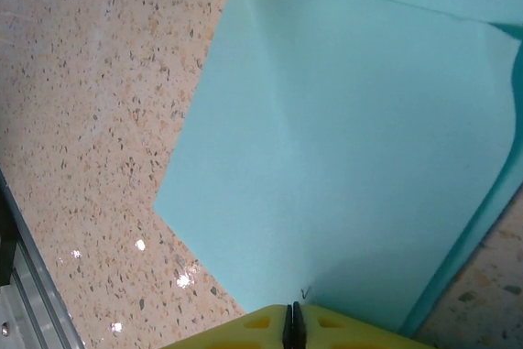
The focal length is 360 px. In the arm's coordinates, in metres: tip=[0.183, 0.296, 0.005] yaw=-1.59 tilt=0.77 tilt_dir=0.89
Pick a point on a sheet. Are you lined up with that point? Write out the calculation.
Sheet: at (361, 149)
Going straight down, the gripper lands at: (300, 319)
Offset right in the picture ≈ 0.019 m
Offset up in the picture ≈ 0.043 m
Picture right, in the arm's axes = (cos(yaw), sin(yaw)) = (cos(-1.59), sin(-1.59)) = (-0.019, -1.000)
Picture up, in the arm's axes = (-sin(yaw), cos(yaw)) = (1.000, -0.019)
Move = offset right · picture right + offset up · picture up = 0.019 · (-0.019, -1.000) + 0.043 · (1.000, -0.019) = (0.043, -0.020) m
New position = tip + move = (0.183, 0.296) + (0.043, -0.020) = (0.226, 0.276) m
Length of the move = √(0.043² + (-0.020)²) = 0.047 m
Lined up (within 0.02 m)? 0.047 ≥ 0.02, so no
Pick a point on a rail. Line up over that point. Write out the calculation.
Rail: at (31, 333)
Going straight down, the gripper lands at: (300, 319)
Offset right in the picture ≈ -0.222 m
Offset up in the picture ≈ -0.062 m
Picture right, in the arm's axes = (cos(yaw), sin(yaw)) = (cos(-1.59), sin(-1.59)) = (-0.019, -1.000)
Picture up, in the arm's axes = (-sin(yaw), cos(yaw)) = (1.000, -0.019)
Move = offset right · picture right + offset up · picture up = -0.222 · (-0.019, -1.000) + (-0.062) · (1.000, -0.019) = (-0.058, 0.223) m
New position = tip + move = (0.183, 0.296) + (-0.058, 0.223) = (0.125, 0.519) m
Length of the move = √((-0.058)² + 0.223²) = 0.230 m
Lined up already (within 0.02 m)? 0.230 ≥ 0.02, so no
